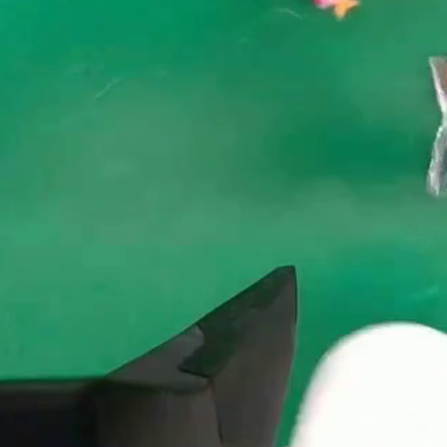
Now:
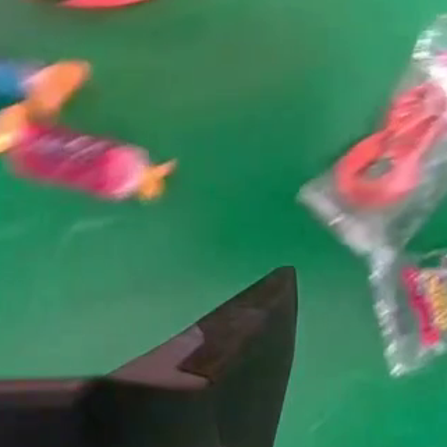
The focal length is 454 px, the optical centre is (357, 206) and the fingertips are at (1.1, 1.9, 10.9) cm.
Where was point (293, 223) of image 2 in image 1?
[412, 75]
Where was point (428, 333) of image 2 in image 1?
out of view
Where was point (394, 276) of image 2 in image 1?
out of view
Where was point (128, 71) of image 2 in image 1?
out of view
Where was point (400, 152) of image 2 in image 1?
out of view
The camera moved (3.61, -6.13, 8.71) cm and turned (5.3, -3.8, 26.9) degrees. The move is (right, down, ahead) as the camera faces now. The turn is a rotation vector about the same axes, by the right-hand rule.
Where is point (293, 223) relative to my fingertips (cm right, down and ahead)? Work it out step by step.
Same point in image 1: (412, 75)
Lens distortion: small
Corrected for the turn = (412, 75) rotated by (-5.3, 3.8, -26.9) degrees = (385, 100)
Disparity in y = 100 - 223 = -123 px
Pixels from centre = 100 - 206 = -106 px
Depth = (focal length × move down - pixels from centre × move ahead) / disparity = (454 × (-6.13) - (-106) × 8.71) / (-123) = (-2783.02 - (-923.26)) / (-123) = -1859.76 / (-123) = 15.1 cm
Right of the camera = (x - centre x) × depth / focal length = (293 - 357) × 15.1 / 454 = -2.1 cm
Down from the camera = (y - centre y) × depth / focal length = (223 - 206) × 15.1 / 454 = 0.6 cm
Offset = (right, down, depth) - fingertips = (-2.1, 0.6, 15.1) - (1.1, 1.9, 10.9) = (-3.2, -1.3, 4.2) cm
If I closed now, would that point be between the fingertips? no
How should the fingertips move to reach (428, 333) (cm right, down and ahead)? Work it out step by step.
Same point in image 1: out of view, so can't triangulate
Estimated depth ≈ 15.9 cm
Right of the camera = (x - centre x) × depth / focal length = (428 - 357) × 15.9 / 454 = 2.5 cm
Down from the camera = (y - centre y) × depth / focal length = (333 - 206) × 15.9 / 454 = 4.4 cm
Offset = (right, down, depth) - fingertips = (2.5, 4.4, 15.9) - (1.1, 1.9, 10.9) = (1.4, 2.5, 5.0) cm
If I closed now, would that point be between the fingertips? no
